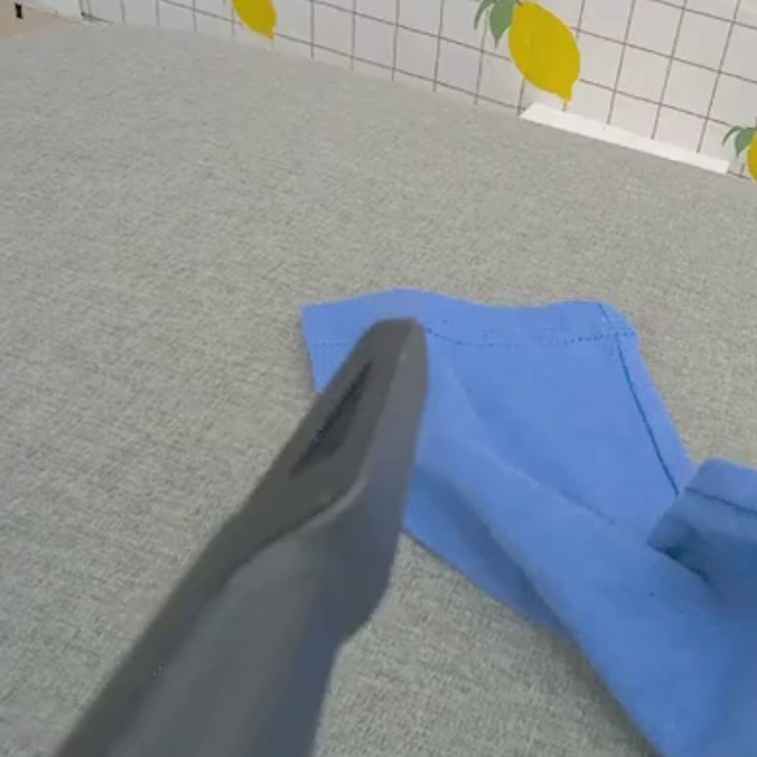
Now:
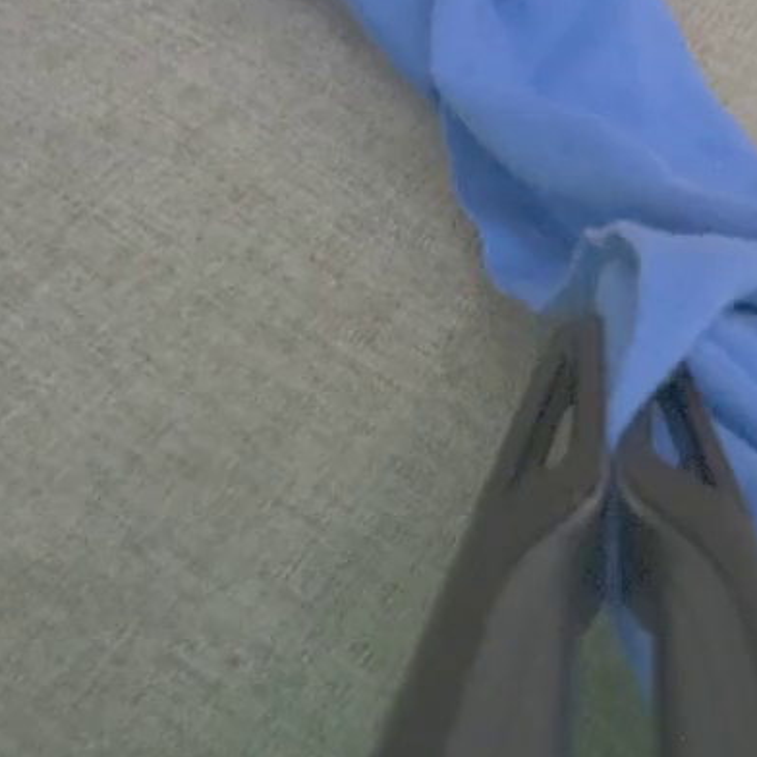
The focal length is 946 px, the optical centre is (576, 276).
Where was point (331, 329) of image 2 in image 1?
[106, 528]
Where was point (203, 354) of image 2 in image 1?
[9, 565]
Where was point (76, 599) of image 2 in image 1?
out of view
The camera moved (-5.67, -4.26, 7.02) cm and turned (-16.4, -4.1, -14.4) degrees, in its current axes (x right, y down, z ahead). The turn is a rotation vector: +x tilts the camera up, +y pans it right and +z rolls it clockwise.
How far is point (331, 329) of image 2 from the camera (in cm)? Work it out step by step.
Same point in image 1: (106, 528)
Lens distortion: small
Corrected for the turn = (106, 528) rotated by (16.4, 4.1, 14.4) degrees = (182, 141)
Parallax in y = 141 - 329 = -188 px
Pixels from centre = 141 - 276 = -135 px
Depth = (focal length * move down - pixels from centre * move ahead) / parallax = (946 * (-4.26) - (-135) * 7.02) / (-188) = (-4029.96 - (-947.7)) / (-188) = -3082.26 / (-188) = 16.4 cm
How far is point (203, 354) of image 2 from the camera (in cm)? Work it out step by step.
Same point in image 1: (9, 565)
Lens distortion: too large to triangulate
Estimated depth ≈ 16.0 cm
